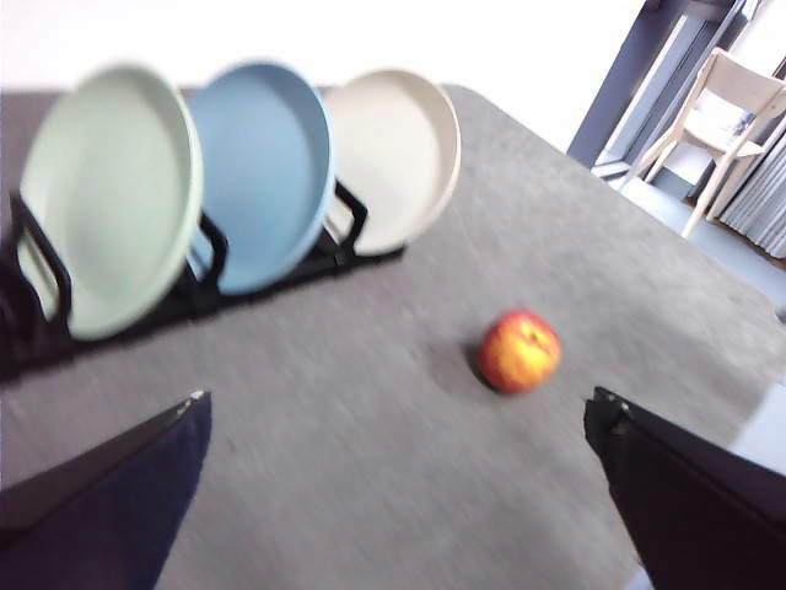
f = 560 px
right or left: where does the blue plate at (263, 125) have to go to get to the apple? Right
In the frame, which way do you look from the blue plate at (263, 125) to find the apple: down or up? Down
